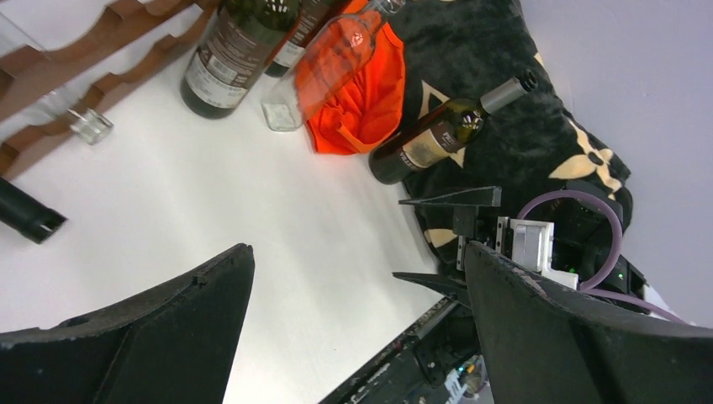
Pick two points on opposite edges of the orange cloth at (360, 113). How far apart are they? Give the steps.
Real span ≈ 20.5 cm
Edge pixels: (328, 153), (404, 59)
Span in pixels = sqrt((404 - 328)^2 + (153 - 59)^2) = 121 px
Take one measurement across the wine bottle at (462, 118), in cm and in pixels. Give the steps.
Real span ≈ 29.0 cm
Edge pixels: (372, 173), (535, 76)
Span in pixels = sqrt((535 - 372)^2 + (173 - 76)^2) = 190 px
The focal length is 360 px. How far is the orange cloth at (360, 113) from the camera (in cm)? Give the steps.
Depth = focal length * real span / span in pixels = 360 * 20.5 / 121 = 61.0 cm
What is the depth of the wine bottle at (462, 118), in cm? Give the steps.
Depth = focal length * real span / span in pixels = 360 * 29.0 / 190 = 54.9 cm
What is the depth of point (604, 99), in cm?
66.0
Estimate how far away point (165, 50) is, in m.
0.426
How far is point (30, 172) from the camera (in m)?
0.338
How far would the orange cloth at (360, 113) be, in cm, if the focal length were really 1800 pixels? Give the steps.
Depth = focal length * real span / span in pixels = 1800 * 20.5 / 121 = 305.0 cm
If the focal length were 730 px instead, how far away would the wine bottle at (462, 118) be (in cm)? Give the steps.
Depth = focal length * real span / span in pixels = 730 * 29.0 / 190 = 111.4 cm
